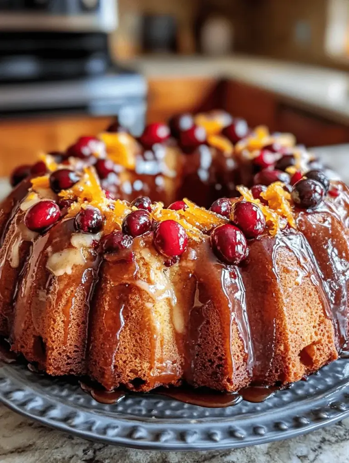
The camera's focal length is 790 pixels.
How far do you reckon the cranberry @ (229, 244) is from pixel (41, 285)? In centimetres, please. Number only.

9.2

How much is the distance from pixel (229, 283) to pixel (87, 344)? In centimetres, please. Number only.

7.3

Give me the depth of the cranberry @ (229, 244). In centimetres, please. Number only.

35.8

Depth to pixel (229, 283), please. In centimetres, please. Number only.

36.3

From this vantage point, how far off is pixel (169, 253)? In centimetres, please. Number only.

35.9

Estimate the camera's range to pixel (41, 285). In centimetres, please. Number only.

37.4

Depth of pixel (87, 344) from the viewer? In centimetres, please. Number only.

37.3

